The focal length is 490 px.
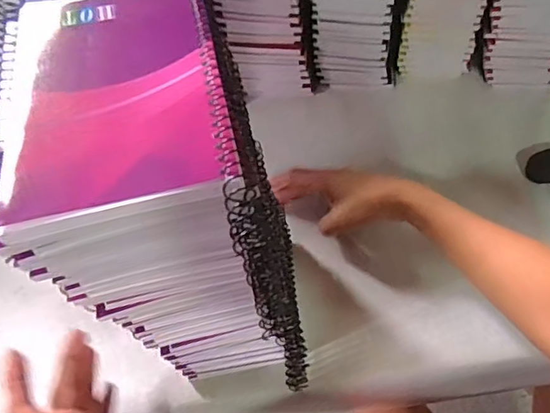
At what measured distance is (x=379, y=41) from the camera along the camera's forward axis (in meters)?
0.541

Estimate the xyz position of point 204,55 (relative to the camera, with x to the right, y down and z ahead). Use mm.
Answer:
(-28, -68, 235)

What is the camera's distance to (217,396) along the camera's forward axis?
0.424m

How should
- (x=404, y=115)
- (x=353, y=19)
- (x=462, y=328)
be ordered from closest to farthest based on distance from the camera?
(x=462, y=328), (x=353, y=19), (x=404, y=115)

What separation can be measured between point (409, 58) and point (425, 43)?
2.8cm

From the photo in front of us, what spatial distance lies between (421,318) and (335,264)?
9.7 centimetres

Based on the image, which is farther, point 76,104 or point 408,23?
point 408,23

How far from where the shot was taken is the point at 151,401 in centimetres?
42.7

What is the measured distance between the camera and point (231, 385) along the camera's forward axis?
42.3 cm

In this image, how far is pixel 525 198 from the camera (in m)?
0.474

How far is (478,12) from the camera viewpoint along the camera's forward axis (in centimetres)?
50.2

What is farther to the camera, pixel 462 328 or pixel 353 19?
pixel 353 19

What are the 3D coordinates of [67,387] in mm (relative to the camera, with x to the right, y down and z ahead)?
(-131, 121, 378)

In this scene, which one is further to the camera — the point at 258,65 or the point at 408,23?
the point at 258,65

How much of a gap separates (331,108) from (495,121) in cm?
20.6

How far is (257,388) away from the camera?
421 mm

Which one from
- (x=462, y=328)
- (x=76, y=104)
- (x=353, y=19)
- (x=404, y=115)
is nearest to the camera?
(x=76, y=104)

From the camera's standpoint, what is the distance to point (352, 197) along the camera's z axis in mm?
426

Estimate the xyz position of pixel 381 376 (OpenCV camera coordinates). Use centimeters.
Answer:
(9.3, 14.3, 41.1)

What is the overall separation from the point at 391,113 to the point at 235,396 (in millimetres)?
357

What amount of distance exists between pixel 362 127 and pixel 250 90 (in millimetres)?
141

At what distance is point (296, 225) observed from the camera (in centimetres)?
49.9

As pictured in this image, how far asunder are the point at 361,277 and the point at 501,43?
323 mm
